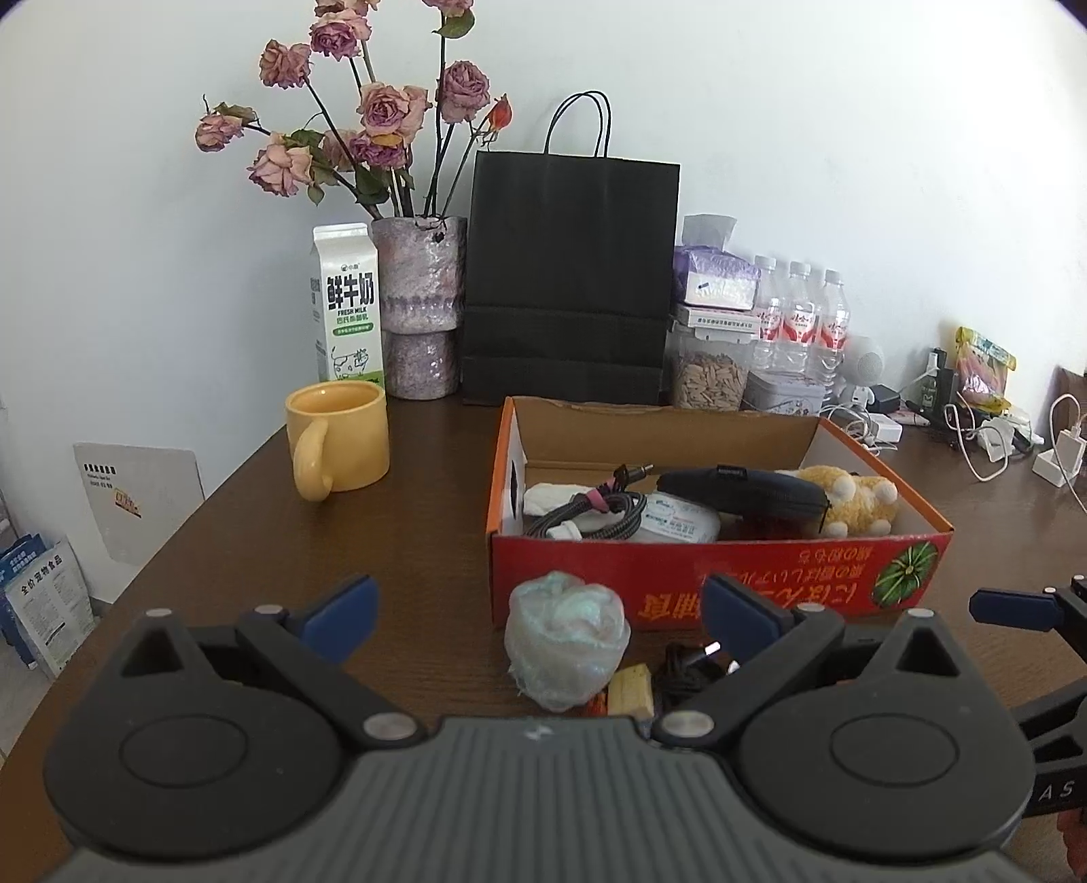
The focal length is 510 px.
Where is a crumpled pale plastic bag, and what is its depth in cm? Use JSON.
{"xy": [568, 640], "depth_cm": 22.0}
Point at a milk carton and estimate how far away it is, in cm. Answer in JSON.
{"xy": [346, 306], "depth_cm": 55.0}
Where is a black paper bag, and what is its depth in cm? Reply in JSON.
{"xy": [571, 278], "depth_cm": 59.7}
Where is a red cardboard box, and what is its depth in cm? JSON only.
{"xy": [674, 568], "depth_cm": 26.9}
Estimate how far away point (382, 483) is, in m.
0.451
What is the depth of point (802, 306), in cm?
66.9
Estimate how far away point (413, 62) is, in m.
0.556
